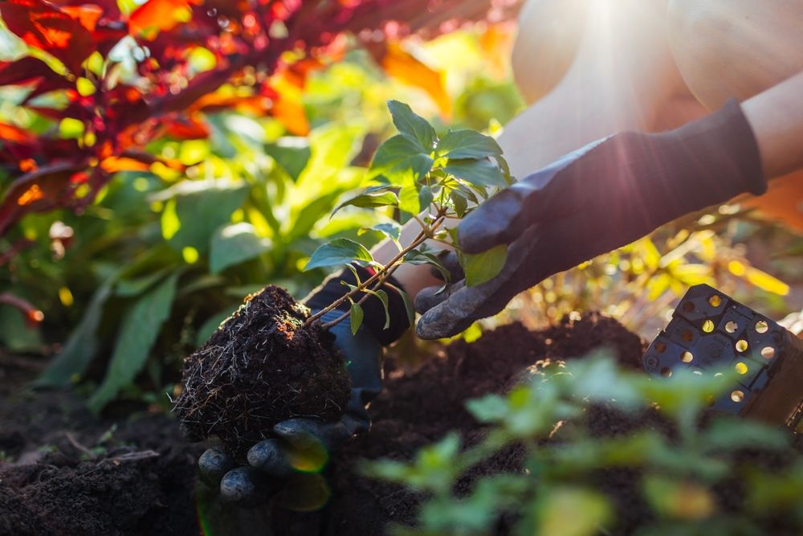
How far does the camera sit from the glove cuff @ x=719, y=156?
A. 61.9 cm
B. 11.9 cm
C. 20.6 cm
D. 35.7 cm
A
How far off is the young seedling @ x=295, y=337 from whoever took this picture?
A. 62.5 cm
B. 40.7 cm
A
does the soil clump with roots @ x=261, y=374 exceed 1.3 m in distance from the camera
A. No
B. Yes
A
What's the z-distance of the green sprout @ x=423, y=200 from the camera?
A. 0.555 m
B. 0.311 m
A
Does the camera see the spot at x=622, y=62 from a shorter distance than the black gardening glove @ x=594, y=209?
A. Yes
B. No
B
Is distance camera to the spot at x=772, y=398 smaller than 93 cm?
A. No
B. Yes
B
